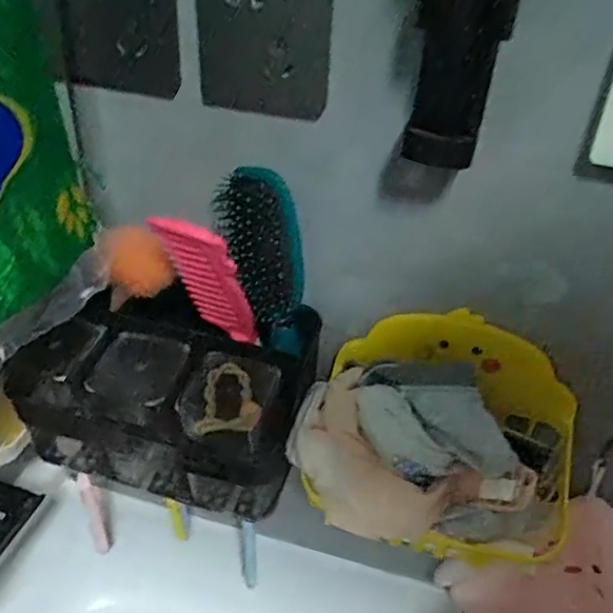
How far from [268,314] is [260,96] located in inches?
6.08

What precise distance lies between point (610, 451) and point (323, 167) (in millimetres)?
319

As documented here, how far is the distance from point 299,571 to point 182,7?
0.538m

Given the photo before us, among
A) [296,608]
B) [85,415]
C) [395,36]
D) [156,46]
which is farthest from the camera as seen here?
[296,608]

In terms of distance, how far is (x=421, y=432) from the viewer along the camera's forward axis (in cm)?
42.3

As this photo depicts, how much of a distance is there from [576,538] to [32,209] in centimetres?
50.2

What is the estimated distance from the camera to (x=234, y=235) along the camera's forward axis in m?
0.440

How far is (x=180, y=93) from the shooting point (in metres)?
0.455

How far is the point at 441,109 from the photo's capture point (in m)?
0.396

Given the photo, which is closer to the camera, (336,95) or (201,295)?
(336,95)

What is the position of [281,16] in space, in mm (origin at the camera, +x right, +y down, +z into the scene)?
(-15, -173, 378)

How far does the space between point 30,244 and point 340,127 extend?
219mm

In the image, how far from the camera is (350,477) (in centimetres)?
43.7

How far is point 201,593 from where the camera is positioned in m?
0.665

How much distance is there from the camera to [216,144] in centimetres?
50.0

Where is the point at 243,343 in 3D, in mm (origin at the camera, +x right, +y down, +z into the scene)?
(-48, 28, 482)

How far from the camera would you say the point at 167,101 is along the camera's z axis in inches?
18.27

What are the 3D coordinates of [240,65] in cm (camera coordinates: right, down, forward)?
(-4.4, -16.2, 42.7)

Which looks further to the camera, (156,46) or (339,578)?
(339,578)

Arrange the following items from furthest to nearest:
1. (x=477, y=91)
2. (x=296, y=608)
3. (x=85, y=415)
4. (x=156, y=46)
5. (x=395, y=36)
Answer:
(x=296, y=608), (x=85, y=415), (x=156, y=46), (x=477, y=91), (x=395, y=36)

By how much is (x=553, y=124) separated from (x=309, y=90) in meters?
0.174

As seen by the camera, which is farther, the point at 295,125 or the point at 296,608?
the point at 296,608

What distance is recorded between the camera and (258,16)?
397mm
